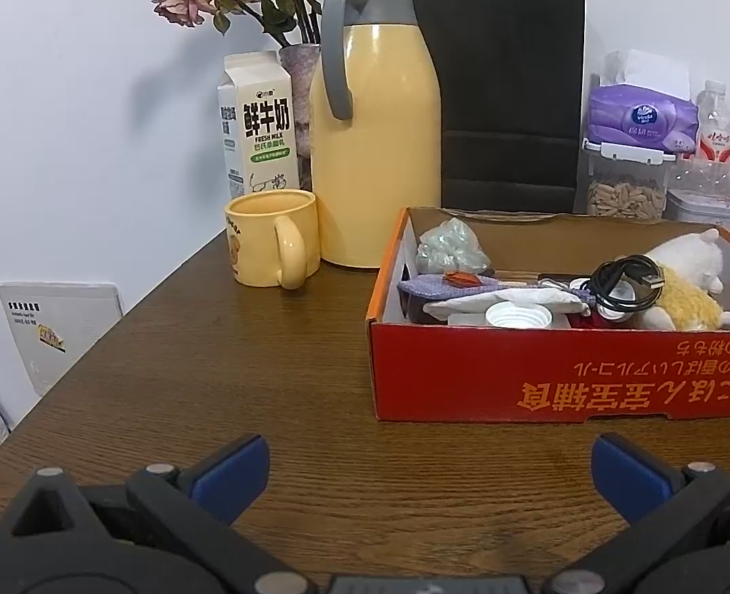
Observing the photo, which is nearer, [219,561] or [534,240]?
[219,561]

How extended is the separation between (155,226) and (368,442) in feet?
2.36

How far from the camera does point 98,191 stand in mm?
859

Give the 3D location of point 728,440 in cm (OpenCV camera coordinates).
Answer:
(23.0, 9.2, 25.3)

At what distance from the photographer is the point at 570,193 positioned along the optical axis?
582 mm

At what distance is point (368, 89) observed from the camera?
0.45m

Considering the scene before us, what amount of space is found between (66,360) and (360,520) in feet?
3.57

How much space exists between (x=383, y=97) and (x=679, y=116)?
34.5cm

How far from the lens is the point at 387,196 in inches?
19.55

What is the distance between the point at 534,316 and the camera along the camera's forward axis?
0.30 m

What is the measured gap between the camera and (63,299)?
0.98m

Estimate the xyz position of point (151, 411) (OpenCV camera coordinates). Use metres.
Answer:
(-0.155, 0.079, 0.334)

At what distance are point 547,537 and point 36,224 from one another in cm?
110.8

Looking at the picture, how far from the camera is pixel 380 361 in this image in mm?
286

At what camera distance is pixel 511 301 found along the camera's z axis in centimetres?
31.4

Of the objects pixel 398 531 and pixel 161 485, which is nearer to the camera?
pixel 161 485

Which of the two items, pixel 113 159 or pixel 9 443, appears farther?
pixel 113 159

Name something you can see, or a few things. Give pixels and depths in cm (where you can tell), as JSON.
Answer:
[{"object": "black paper bag", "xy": [509, 89], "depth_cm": 55.4}, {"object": "red cardboard box", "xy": [596, 379], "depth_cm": 27.0}, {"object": "yellow thermos jug", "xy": [374, 131], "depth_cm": 46.6}, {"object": "white-and-yellow plush toy", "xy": [682, 286], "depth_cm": 29.6}, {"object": "green crinkly ball", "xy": [450, 247], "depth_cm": 43.7}, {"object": "coiled black cable", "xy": [629, 279]}]
